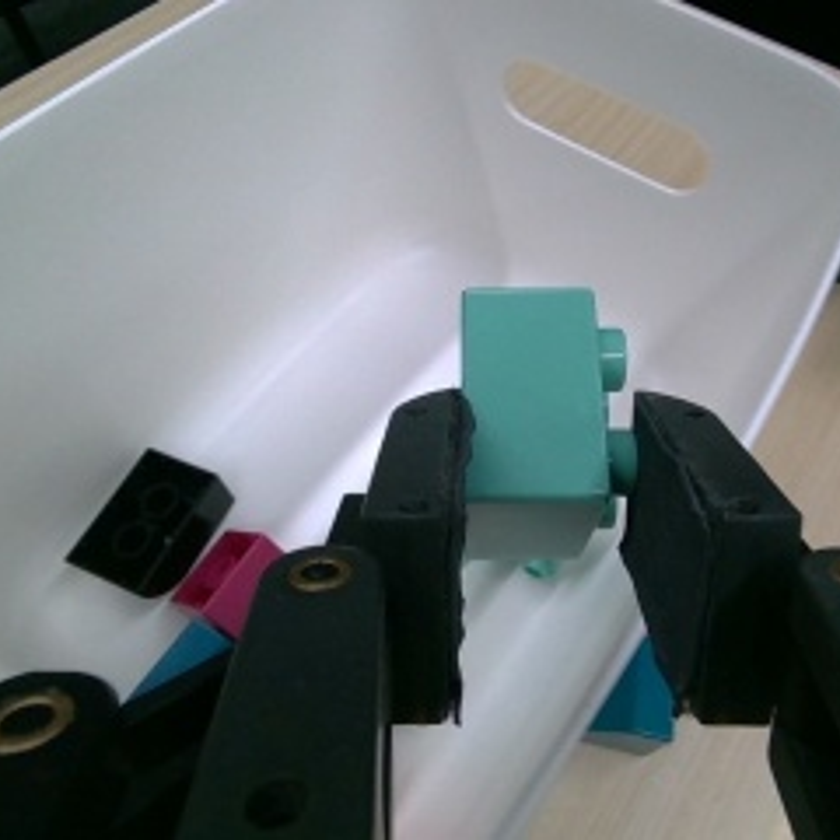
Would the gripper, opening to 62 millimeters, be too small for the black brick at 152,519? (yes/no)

no

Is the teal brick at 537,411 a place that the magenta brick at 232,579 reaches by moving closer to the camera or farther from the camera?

closer

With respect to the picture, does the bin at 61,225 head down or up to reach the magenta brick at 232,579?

down

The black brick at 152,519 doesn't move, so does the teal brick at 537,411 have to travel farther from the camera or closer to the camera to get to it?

farther

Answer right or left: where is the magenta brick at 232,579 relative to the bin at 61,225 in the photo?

right

